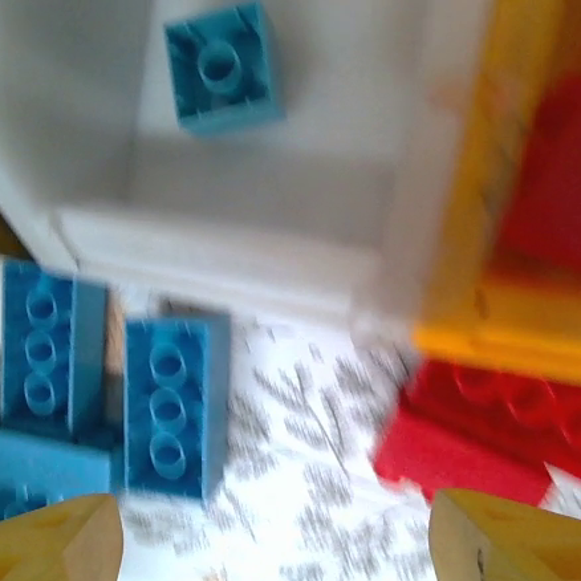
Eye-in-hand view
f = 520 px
Which direction along each gripper axis, and how far, to get the fingertips on the white bin at [80, 120] (mm)?

Left by 61 mm, up by 59 mm and forward by 107 mm

Does the end effector need a leftward or rightward shift to align with the red lego at [531, 425]?

Right

camera to the red lego at [531, 425] distance pls
I need it in mm.

147 mm

